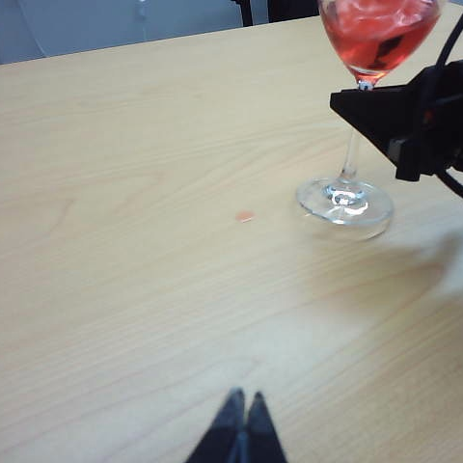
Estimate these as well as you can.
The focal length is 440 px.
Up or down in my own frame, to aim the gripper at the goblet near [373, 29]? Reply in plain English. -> It's up.
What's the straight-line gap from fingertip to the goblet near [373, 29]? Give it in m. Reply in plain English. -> It's 0.219 m.
